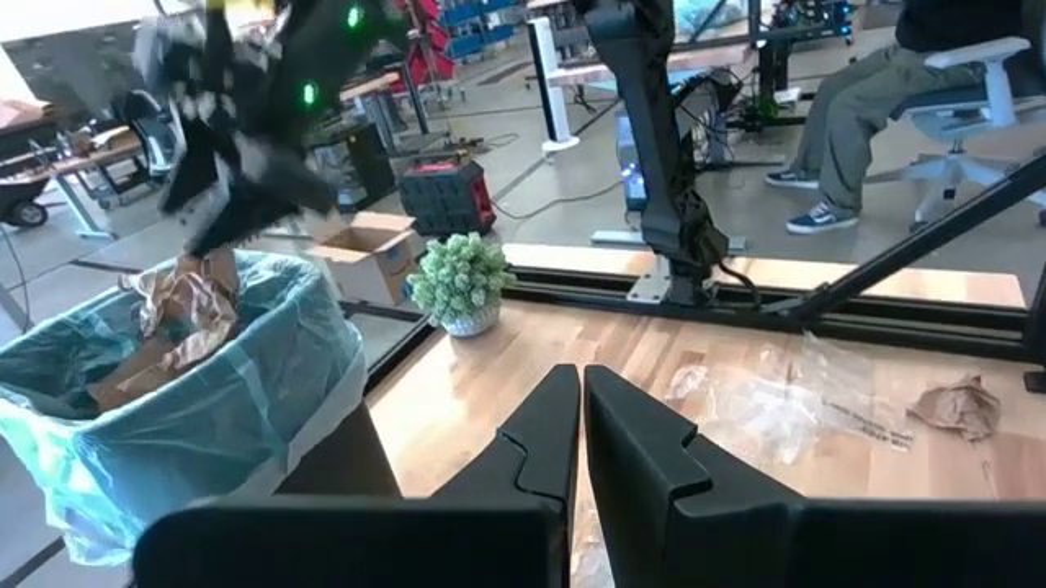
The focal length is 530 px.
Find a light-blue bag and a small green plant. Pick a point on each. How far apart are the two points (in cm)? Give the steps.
Light-blue bag: at (213, 438), depth ≈ 31.1 cm
Small green plant: at (463, 276), depth ≈ 72.0 cm
Gap in the image plane ≈ 15.0 cm
Depth gap = 72.0 - 31.1 = 40.9 cm
Total distance = √(gap in the image plane² + depth gap²) = √(15.0² + 40.9²) = 43.6 cm
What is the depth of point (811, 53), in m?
4.061
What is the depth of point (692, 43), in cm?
195.6
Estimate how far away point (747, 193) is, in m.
2.694
